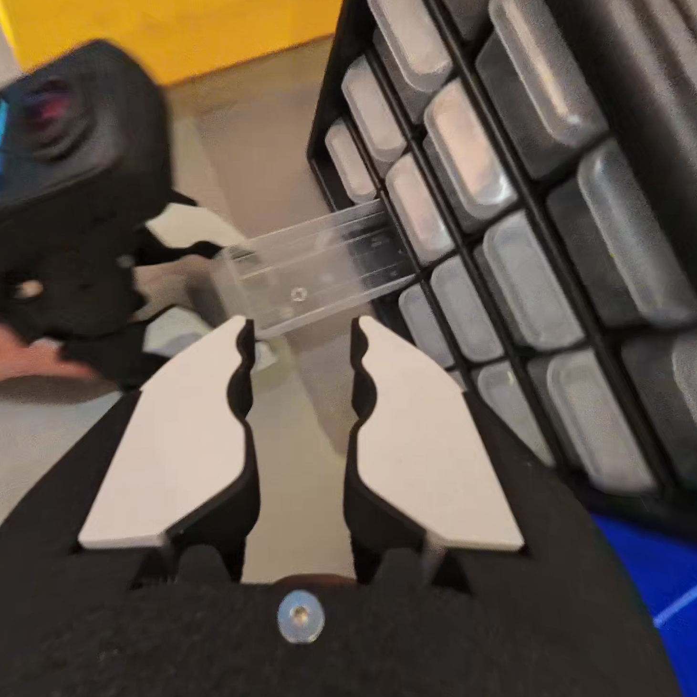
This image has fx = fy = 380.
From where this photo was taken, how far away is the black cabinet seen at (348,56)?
~20.8 cm.
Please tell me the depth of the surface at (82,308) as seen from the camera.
~14.3 cm.
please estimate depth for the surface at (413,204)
~21.0 cm.
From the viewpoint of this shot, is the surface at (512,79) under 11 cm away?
No.
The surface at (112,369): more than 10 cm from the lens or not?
Yes.
